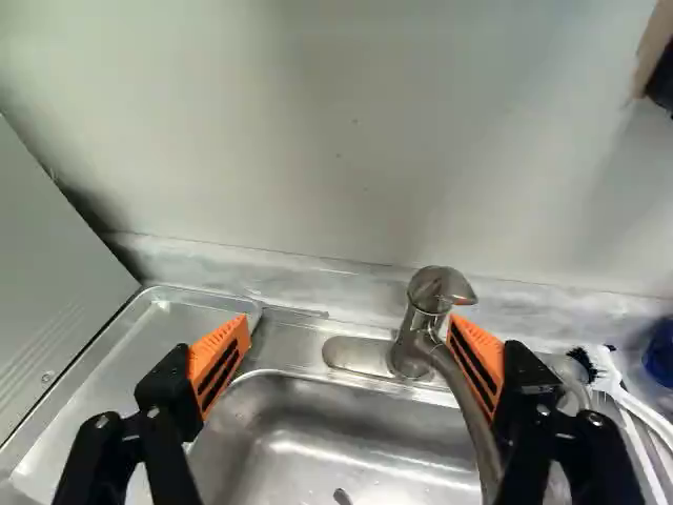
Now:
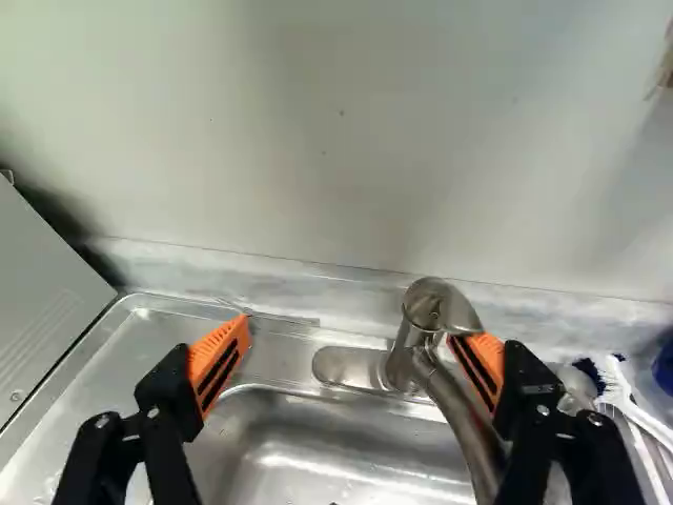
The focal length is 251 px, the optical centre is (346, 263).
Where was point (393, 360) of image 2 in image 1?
[398, 345]
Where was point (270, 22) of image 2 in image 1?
[296, 44]
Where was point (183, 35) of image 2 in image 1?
[219, 53]
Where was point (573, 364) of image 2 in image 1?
[567, 354]
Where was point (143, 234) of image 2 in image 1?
[166, 230]
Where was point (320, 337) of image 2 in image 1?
[328, 328]
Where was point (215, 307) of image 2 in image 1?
[231, 299]
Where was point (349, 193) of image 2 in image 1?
[359, 192]
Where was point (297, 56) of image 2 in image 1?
[317, 72]
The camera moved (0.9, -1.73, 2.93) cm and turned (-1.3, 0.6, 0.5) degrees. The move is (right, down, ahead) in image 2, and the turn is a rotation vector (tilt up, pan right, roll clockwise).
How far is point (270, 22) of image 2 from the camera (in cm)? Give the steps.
Match in image 1: (296, 44)
Lens distortion: small
With the camera's turn undone = (296, 44) rotated by (1.3, -0.6, -0.5) degrees = (290, 34)
Shift in x = 290 − 270 = 20 px
Pixels from centre = 290 − 346 = -56 px
Depth = (focal length × move right − pixels from centre × move ahead) ÷ shift = (251 × 0.9 − (-56) × 2.93) ÷ 20 = (225.9 − (-164.08)) ÷ 20 = 389.98 ÷ 20 = 19.5 cm
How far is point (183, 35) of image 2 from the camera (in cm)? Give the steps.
Match in image 1: (219, 53)
Lens distortion: too large to triangulate
Depth by eye ≈ 20.7 cm
